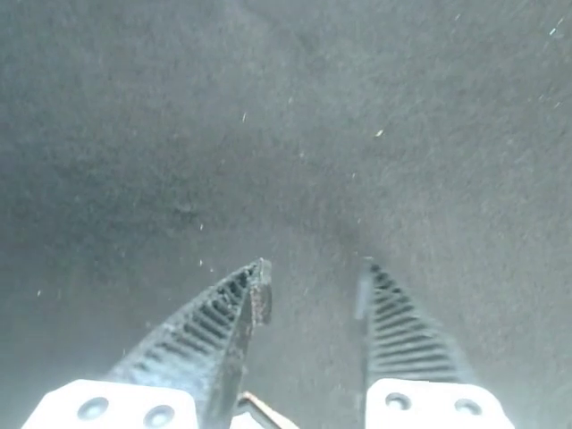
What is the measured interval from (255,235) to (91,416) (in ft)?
0.439

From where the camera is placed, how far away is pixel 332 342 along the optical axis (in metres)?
0.209

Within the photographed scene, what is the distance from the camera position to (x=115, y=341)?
20.3 cm

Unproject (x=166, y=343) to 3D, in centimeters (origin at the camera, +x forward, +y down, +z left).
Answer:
(9.3, 3.1, 2.6)

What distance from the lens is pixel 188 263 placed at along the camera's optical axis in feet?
0.661

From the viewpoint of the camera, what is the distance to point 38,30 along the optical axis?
0.187 m

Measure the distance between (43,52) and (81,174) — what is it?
5.8 centimetres

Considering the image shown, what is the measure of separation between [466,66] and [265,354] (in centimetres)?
17.8

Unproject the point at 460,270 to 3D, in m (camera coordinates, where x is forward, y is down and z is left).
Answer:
(0.212, 0.032, -0.094)

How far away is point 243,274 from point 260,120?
0.098 meters

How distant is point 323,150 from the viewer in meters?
0.203

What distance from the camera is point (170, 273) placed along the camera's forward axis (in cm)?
20.1

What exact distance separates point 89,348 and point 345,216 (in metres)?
0.143

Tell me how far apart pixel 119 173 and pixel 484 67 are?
19.0 centimetres

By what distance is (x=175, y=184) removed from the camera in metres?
0.199

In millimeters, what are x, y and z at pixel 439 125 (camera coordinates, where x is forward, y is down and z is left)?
(207, -42, -80)

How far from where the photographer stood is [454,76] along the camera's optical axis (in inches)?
8.12

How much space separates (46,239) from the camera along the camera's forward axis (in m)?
0.196
